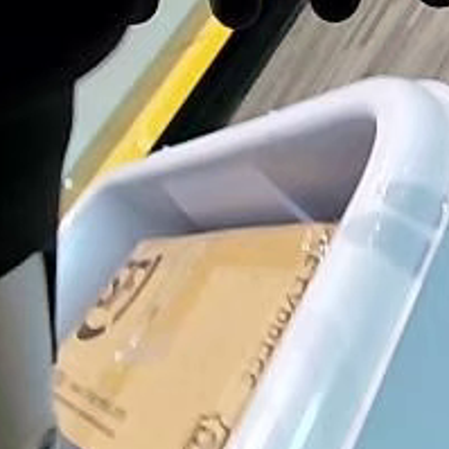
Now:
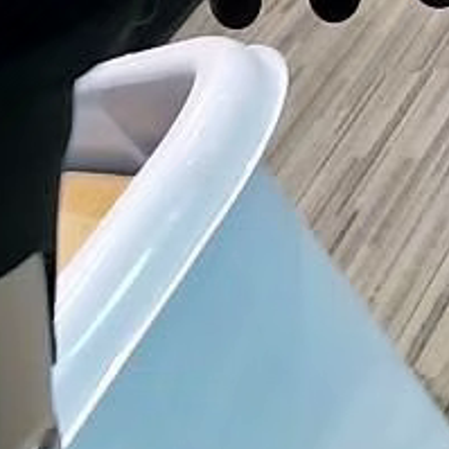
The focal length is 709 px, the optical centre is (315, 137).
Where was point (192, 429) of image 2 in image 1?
out of view
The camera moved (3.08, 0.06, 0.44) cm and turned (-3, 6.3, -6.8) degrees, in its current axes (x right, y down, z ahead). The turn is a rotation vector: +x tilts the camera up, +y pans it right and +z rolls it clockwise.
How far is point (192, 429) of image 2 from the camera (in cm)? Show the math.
In image 1: out of view, so can't triangulate
Depth by eye ≈ 19.5 cm
